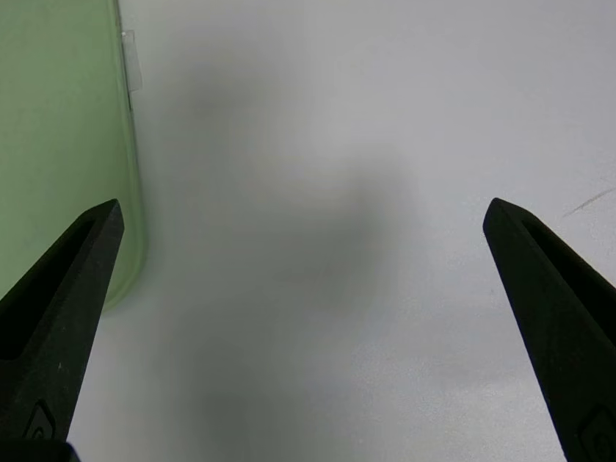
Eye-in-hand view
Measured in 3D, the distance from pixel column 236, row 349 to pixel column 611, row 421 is 17.4cm.
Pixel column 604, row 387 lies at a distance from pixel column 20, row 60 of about 28.1cm.
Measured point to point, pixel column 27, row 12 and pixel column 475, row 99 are 23.2cm apart.
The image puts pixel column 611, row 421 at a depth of 7.3cm.
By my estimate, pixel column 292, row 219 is 22.6cm from the camera.
